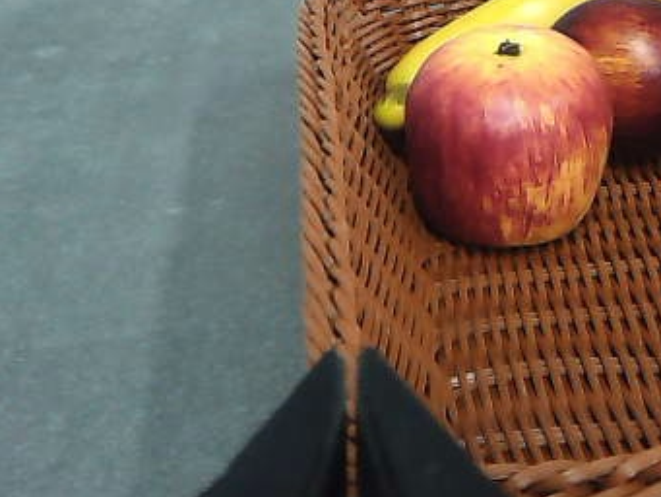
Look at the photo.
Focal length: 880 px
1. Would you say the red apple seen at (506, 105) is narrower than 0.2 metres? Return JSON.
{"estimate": true}
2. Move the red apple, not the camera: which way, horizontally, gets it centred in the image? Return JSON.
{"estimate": "left"}
